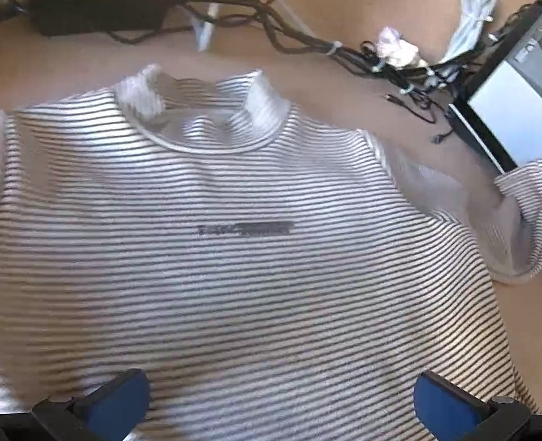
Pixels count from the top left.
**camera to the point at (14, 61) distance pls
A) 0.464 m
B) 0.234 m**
B) 0.234 m

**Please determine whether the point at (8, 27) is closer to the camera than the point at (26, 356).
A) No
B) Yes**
A) No

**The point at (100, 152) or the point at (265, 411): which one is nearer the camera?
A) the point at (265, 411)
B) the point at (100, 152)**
A) the point at (265, 411)

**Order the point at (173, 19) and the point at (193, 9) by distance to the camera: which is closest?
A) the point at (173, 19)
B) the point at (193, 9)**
B) the point at (193, 9)

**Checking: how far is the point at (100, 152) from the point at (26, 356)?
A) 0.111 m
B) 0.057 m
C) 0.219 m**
A) 0.111 m

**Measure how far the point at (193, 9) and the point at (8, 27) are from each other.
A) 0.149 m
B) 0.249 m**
A) 0.149 m

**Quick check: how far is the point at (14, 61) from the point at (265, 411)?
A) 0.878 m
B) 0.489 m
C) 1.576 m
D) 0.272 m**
D) 0.272 m

